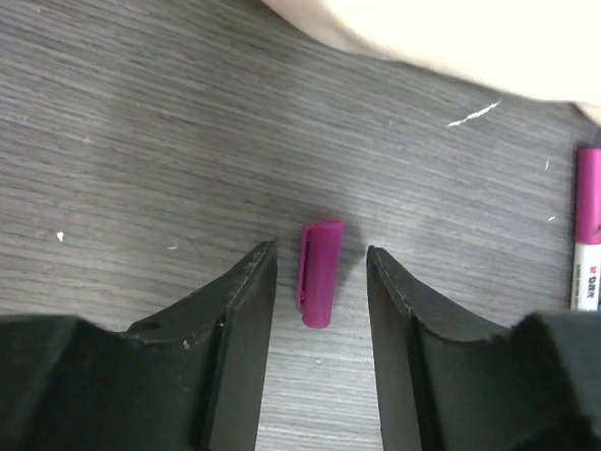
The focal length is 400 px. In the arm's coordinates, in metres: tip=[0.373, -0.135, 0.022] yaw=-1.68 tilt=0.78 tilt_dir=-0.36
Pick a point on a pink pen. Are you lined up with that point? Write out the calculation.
Pink pen: pixel (589, 229)
Where the gripper would land if lowered vertically: (319, 253)
Error right in the image ≈ 0.119 m
Error up in the image ≈ 0.006 m
Image right, in the arm's axes = (cos(yaw), sin(yaw)) = (cos(-1.68), sin(-1.68)) = (-0.109, -0.994)
Image up, in the arm's axes = (-sin(yaw), cos(yaw)) = (0.994, -0.109)
Move = error right × image right + error up × image up = 0.119 × (-0.109, -0.994) + 0.006 × (0.994, -0.109) = (-0.007, -0.119) m
Target = tip + move = (0.373, -0.135) + (-0.007, -0.119) = (0.366, -0.254) m
Length of the move = √((-0.007)² + (-0.119)²) = 0.119 m
Lined up (within 0.02 m)? 0.119 ≥ 0.02, so no
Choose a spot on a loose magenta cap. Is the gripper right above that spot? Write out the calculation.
Loose magenta cap: pixel (320, 286)
Where the gripper would land if lowered vertically: (319, 253)
Error right in the image ≈ 0.000 m
Error up in the image ≈ -0.013 m
Image right, in the arm's axes = (cos(yaw), sin(yaw)) = (cos(-1.68), sin(-1.68)) = (-0.109, -0.994)
Image up, in the arm's axes = (-sin(yaw), cos(yaw)) = (0.994, -0.109)
Move = error right × image right + error up × image up = 0.000 × (-0.109, -0.994) + (-0.013) × (0.994, -0.109) = (-0.013, 0.001) m
Target = tip + move = (0.373, -0.135) + (-0.013, 0.001) = (0.360, -0.134) m
Length of the move = √((-0.013)² + 0.001²) = 0.013 m
Lined up (within 0.02 m)? 0.013 < 0.02, so yes
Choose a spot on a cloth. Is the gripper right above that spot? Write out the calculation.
Cloth: pixel (458, 14)
Where the gripper would land if lowered vertically: (319, 253)
Error right in the image ≈ 0.036 m
Error up in the image ≈ 0.078 m
Image right, in the arm's axes = (cos(yaw), sin(yaw)) = (cos(-1.68), sin(-1.68)) = (-0.109, -0.994)
Image up, in the arm's axes = (-sin(yaw), cos(yaw)) = (0.994, -0.109)
Move = error right × image right + error up × image up = 0.036 × (-0.109, -0.994) + 0.078 × (0.994, -0.109) = (0.074, -0.044) m
Target = tip + move = (0.373, -0.135) + (0.074, -0.044) = (0.447, -0.179) m
Length of the move = √(0.074² + (-0.044)²) = 0.086 m
Lined up (within 0.02 m)? 0.086 ≥ 0.02, so no
